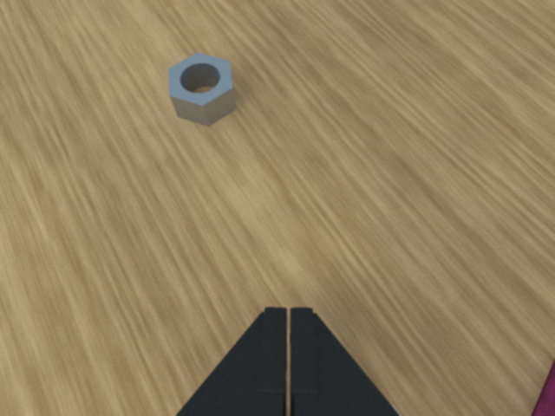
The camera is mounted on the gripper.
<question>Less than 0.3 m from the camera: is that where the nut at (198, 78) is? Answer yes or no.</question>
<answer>yes</answer>
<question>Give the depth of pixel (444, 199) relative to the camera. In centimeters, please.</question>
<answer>14.3 cm</answer>
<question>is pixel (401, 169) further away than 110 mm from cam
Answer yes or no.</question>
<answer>yes</answer>
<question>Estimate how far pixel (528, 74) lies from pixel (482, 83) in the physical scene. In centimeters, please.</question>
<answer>2.3 cm</answer>
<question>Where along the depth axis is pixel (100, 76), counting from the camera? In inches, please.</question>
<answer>6.7 in</answer>
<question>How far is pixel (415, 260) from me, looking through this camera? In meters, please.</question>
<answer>0.132 m</answer>
